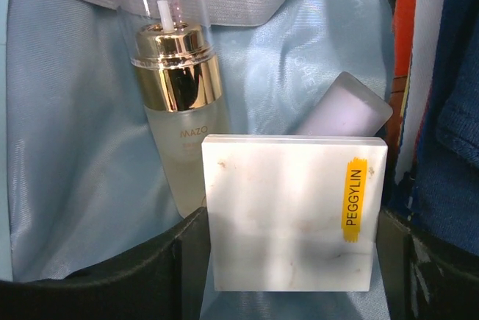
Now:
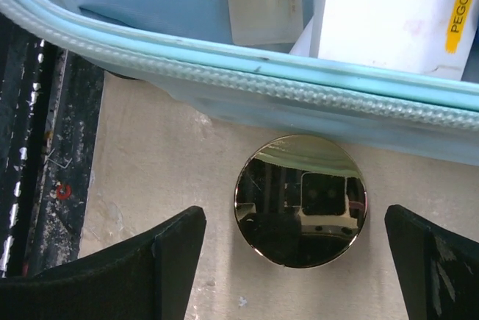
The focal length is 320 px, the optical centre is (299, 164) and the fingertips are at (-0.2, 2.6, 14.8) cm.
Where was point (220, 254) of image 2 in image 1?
out of view
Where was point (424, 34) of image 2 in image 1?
[315, 229]
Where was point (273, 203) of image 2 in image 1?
out of view
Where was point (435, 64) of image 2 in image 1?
[336, 252]
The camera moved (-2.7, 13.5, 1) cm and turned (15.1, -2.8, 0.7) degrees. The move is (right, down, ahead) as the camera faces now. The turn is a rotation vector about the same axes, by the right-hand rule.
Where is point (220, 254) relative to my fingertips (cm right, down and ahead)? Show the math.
Match in image 1: out of view, so can't triangulate
Depth ≈ 17.6 cm
Right of the camera = (x - centre x) × depth / focal length = (220 - 299) × 17.6 / 320 = -4.3 cm
Down from the camera = (y - centre y) × depth / focal length = (254 - 164) × 17.6 / 320 = 5.0 cm
From the fingertips = (right, down, depth) - fingertips = (-4.3, 5.0, 17.6) - (-0.2, 2.6, 14.8) = (-4.1, 2.4, 2.8) cm
Between the fingers? no
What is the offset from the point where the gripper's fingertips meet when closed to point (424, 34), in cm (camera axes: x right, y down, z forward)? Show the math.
Match in image 1: (315, 229)
Lens distortion: small
Corrected for the turn = (315, 229) rotated by (-15.1, 2.8, -0.7) degrees = (335, 324)
Parallax in y = 324 - 34 = 290 px
Pixels from centre = 324 - 164 = 160 px
Depth = (focal length × move down - pixels from centre × move ahead) / parallax = (320 × 13.5 - 160 × 1) / 290 = (4320 - 160) / 290 = 4160 / 290 = 14.3 cm
Right of the camera = (x - centre x) × depth / focal length = (424 - 299) × 14.3 / 320 = 5.6 cm
Down from the camera = (y - centre y) × depth / focal length = (34 - 164) × 14.3 / 320 = -5.8 cm
From the fingertips = (right, down, depth) - fingertips = (5.6, -5.8, 14.3) - (-0.2, 2.6, 14.8) = (5.8, -8.4, -0.5) cm
Between the fingers? no
